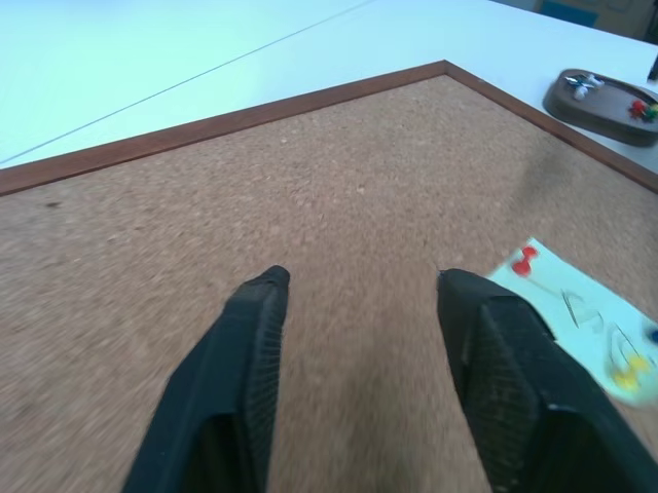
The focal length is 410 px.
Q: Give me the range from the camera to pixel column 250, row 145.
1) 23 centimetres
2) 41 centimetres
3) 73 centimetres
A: 1)
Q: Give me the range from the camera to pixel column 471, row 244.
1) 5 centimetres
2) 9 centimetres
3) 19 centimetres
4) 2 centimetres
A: 3)
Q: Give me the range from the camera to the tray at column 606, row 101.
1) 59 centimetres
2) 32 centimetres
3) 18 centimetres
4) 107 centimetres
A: 2)
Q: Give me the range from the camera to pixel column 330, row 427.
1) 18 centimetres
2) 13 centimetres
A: 2)
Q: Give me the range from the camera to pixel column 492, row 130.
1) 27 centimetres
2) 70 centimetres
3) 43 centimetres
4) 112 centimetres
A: 1)
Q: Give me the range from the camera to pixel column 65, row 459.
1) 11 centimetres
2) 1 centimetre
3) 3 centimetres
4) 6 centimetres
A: 1)
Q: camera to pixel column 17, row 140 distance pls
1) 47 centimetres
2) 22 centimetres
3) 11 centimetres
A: 2)
